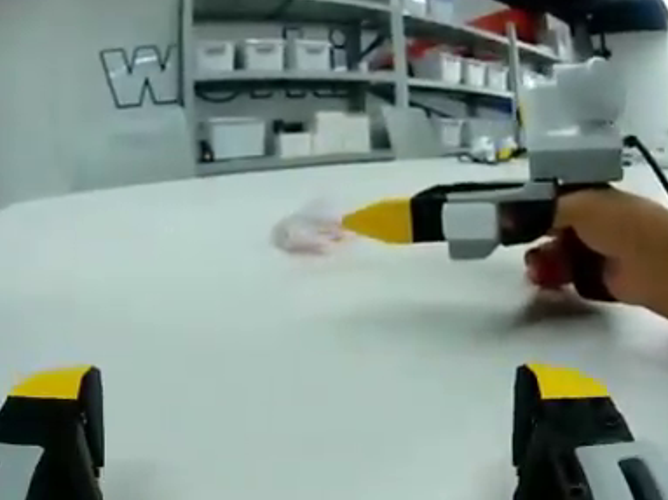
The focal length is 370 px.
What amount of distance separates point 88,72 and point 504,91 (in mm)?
3337

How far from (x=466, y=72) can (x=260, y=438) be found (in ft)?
10.704

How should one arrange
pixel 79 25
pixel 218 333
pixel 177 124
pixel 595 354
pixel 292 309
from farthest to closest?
1. pixel 79 25
2. pixel 177 124
3. pixel 292 309
4. pixel 218 333
5. pixel 595 354

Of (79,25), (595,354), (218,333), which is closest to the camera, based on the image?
(595,354)

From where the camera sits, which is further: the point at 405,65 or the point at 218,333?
the point at 405,65

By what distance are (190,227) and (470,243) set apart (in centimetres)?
36.9

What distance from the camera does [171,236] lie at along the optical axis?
428 mm

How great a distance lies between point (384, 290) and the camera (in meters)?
0.273

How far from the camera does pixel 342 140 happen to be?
2549 millimetres

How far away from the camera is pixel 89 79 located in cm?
196.0

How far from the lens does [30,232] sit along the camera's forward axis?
0.447m

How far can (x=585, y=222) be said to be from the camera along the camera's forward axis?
17.8 centimetres

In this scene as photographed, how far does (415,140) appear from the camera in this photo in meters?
1.912

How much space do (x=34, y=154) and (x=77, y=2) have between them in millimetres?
1134

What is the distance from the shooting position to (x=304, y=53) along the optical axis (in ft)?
7.330

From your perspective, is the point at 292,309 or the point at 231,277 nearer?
the point at 292,309

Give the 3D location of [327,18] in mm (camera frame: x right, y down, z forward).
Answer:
(-29, -1813, 2532)

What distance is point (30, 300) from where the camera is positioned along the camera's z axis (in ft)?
0.765

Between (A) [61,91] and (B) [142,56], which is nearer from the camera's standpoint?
(A) [61,91]

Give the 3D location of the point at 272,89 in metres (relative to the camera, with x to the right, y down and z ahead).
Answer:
(-0.463, -1.231, 2.662)

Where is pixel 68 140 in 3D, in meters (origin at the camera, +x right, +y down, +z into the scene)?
(-1.808, -0.710, 1.998)

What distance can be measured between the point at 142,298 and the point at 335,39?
3.169 m

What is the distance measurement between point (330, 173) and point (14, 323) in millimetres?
847
